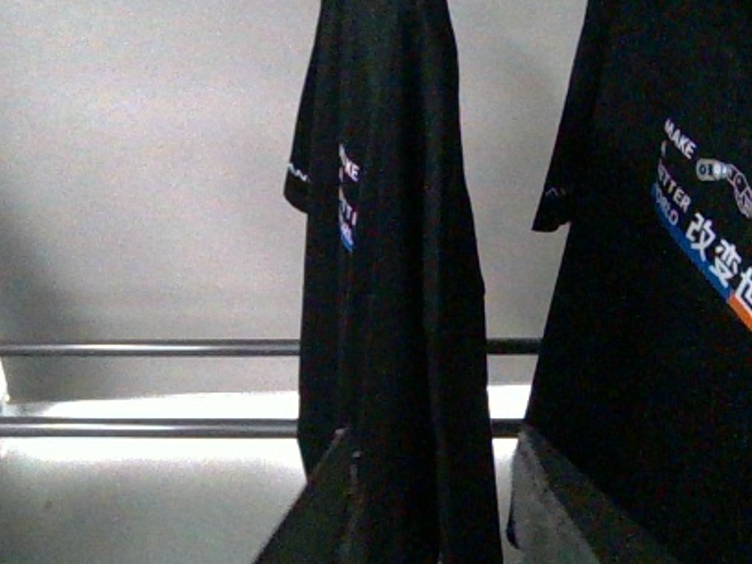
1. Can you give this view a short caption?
Dark printed garments hanging before metal rails
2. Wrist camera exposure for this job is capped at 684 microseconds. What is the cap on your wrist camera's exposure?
684 microseconds
3. If the gripper moves 20 inches in the direction it points, is it still short of the edge-on black T-shirt near column 386, row 198, or not? True or false?
false
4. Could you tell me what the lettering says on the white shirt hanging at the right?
The shirt at the right is black, not white, and its visible lettering includes the word "MAKE".
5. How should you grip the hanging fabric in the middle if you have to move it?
Pinch a fold gently, without yanking
